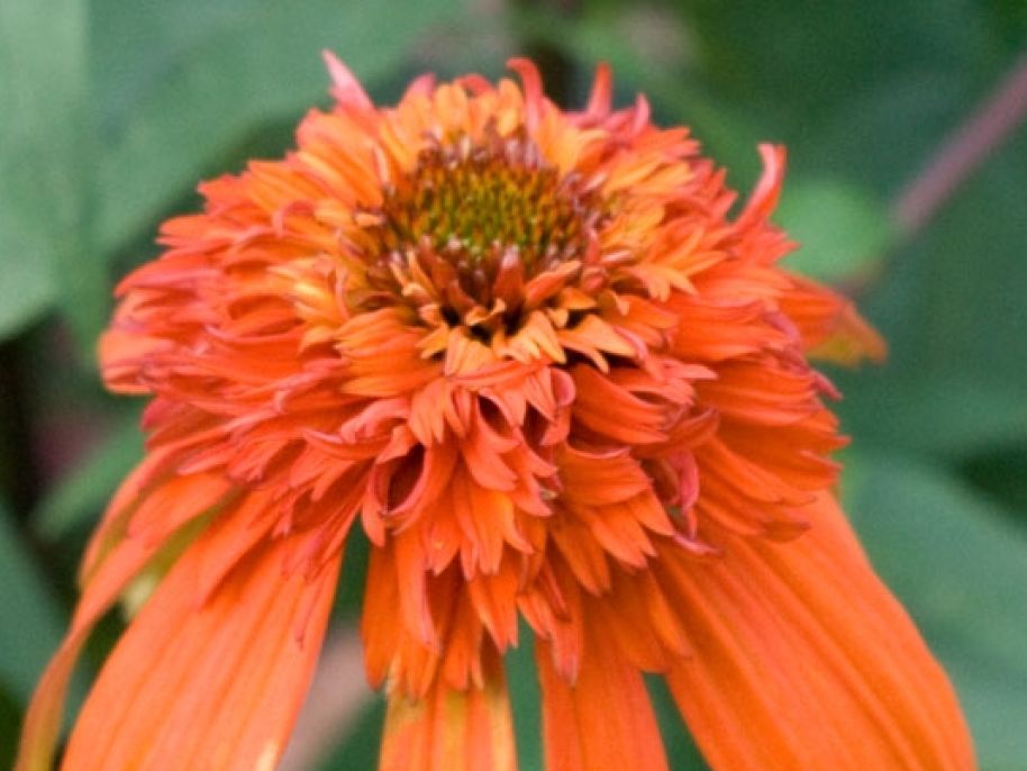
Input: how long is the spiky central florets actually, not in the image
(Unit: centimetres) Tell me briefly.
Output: around 1.8 centimetres
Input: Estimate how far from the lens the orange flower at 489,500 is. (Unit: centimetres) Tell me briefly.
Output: 19.7 centimetres, roughly.
